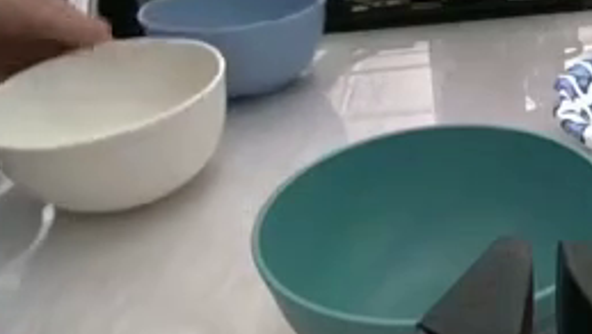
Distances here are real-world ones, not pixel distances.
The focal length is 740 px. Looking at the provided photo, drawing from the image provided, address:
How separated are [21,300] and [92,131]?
6.96 inches

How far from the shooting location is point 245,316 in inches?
16.13

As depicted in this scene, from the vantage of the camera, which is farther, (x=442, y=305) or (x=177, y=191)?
(x=177, y=191)

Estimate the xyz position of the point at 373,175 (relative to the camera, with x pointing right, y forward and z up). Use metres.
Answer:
(0.040, 0.376, -0.004)

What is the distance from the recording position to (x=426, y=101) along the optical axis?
0.614 meters

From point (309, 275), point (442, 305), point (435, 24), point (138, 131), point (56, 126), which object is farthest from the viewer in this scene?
point (435, 24)

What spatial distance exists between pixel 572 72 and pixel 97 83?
35.9 cm

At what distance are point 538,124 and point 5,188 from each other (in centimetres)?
39.8

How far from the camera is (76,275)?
48.0 cm

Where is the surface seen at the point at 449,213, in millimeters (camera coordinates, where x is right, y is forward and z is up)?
(79, 377, -24)

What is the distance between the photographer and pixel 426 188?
1.239ft

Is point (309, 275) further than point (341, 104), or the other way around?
point (341, 104)

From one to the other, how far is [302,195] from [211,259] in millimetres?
129

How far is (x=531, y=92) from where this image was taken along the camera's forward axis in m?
0.590

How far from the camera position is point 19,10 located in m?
0.584

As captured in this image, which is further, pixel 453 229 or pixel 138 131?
pixel 138 131

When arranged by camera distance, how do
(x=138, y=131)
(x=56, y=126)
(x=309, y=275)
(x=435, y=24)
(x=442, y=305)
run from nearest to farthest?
(x=442, y=305) → (x=309, y=275) → (x=138, y=131) → (x=56, y=126) → (x=435, y=24)

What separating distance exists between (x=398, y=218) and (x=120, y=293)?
172 millimetres

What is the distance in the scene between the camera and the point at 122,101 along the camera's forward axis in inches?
24.24

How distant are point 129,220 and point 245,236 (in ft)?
0.300

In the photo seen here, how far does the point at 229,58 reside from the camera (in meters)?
0.646

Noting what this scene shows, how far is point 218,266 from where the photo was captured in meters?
0.458

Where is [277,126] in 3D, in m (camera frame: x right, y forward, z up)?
(-0.012, 0.624, 0.033)
